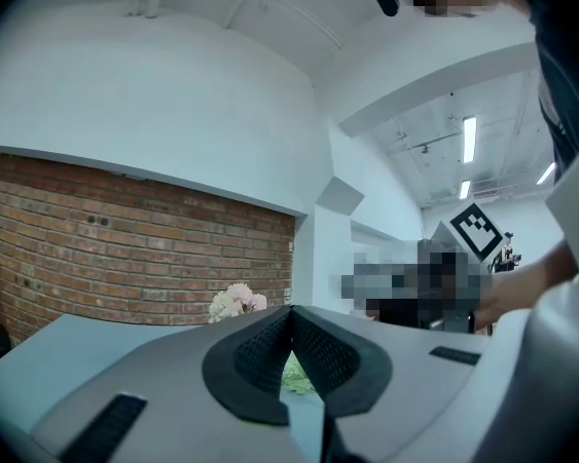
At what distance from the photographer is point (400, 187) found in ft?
8.869

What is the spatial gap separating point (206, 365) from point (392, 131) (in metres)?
2.987

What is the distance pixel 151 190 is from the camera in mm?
577

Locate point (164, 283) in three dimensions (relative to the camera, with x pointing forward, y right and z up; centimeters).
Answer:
(57.5, -57.0, -24.1)

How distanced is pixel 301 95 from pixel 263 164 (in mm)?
975

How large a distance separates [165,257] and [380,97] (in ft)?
5.224

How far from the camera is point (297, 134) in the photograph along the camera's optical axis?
1037 mm

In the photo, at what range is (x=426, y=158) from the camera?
2260mm

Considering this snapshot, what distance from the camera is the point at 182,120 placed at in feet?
1.843

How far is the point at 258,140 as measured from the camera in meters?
0.824

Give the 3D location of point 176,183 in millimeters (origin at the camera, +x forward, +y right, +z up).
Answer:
(599, -515, 220)

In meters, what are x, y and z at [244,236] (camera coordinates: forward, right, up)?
(0.856, -0.255, -0.029)

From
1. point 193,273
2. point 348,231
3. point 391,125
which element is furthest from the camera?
point 391,125

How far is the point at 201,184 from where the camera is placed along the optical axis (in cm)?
61.9

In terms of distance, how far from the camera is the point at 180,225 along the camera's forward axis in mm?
655

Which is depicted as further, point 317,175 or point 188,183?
point 317,175

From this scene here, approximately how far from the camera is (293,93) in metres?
1.093

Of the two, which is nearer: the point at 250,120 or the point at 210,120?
the point at 210,120

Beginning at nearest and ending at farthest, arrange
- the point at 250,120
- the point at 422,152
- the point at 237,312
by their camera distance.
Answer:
1. the point at 237,312
2. the point at 250,120
3. the point at 422,152

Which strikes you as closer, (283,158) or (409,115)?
(283,158)

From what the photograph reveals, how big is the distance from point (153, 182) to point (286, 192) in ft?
2.322

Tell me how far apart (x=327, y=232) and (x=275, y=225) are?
346 millimetres

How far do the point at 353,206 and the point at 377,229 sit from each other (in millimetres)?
715
